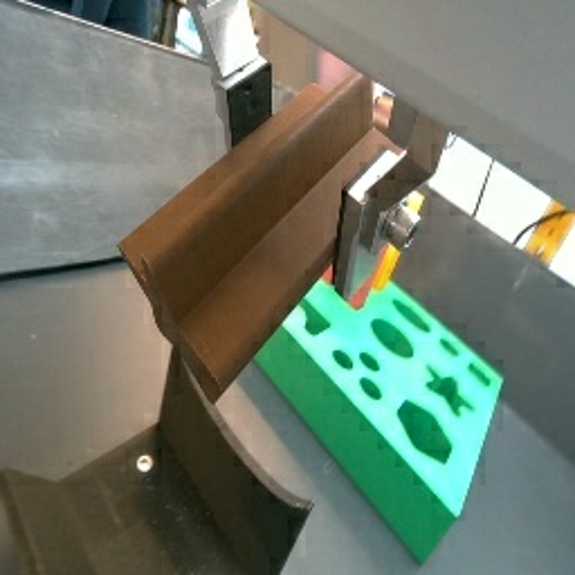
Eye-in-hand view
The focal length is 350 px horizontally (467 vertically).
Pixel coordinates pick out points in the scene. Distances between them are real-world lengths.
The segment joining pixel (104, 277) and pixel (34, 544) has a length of 9 inches.
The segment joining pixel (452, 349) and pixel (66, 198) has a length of 18 inches.
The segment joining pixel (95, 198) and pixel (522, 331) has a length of 22 inches.
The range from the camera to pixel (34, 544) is 6 inches.
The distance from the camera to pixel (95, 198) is 15 inches.
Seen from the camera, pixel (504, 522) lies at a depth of 13 inches.
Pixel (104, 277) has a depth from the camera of 14 inches.
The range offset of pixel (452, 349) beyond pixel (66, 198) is 4 inches.
